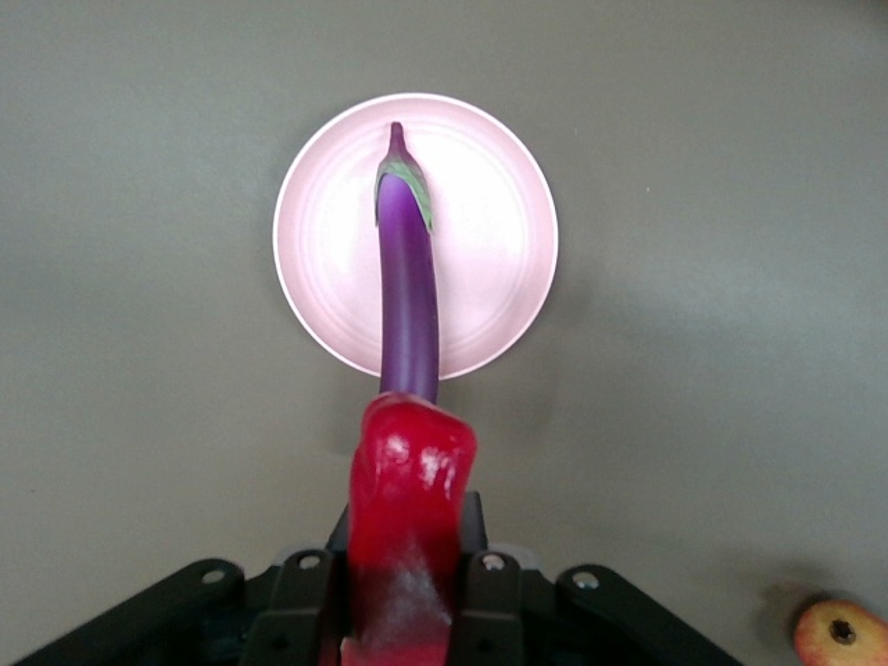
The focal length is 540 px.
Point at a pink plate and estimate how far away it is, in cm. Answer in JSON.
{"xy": [494, 239], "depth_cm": 39.6}
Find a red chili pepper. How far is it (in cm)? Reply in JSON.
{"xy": [414, 454], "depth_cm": 11.2}
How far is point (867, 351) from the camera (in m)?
0.431
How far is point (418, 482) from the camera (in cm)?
11.2
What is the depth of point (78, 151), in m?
0.375
